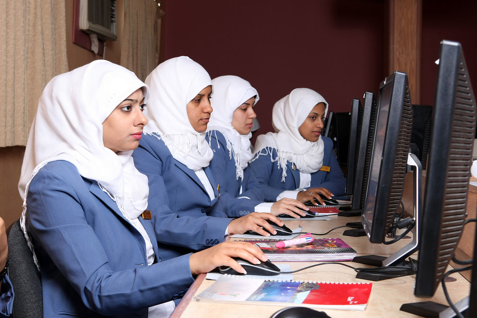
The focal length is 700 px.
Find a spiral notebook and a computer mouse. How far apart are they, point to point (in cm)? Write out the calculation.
Spiral notebook: pixel (288, 293), depth ≈ 114.0 cm
Computer mouse: pixel (252, 268), depth ≈ 123.9 cm
Gap in the image plane ≈ 6.2 cm
Depth gap = 123.9 − 114.0 = 9.9 cm
Total distance = √(gap in the image plane² + depth gap²) = √(6.2² + 9.9²) = 11.7 cm
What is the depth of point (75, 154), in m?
1.350
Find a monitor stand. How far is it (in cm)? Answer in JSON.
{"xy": [408, 247], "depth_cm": 125.6}
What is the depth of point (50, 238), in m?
1.233
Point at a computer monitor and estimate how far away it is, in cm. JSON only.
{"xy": [388, 157], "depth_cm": 115.6}
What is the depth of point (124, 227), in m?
1.410
